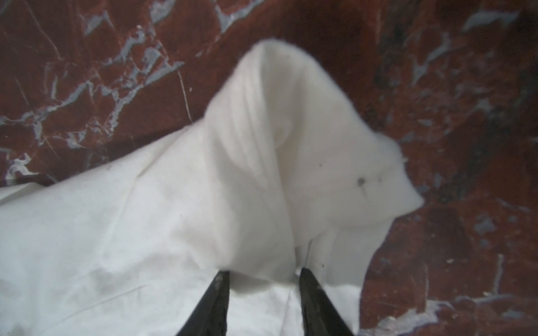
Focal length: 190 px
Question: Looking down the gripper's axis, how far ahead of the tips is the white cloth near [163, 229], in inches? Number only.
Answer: 0.3

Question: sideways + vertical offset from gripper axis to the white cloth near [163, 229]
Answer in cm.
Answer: left: 4.6; up: 2.2

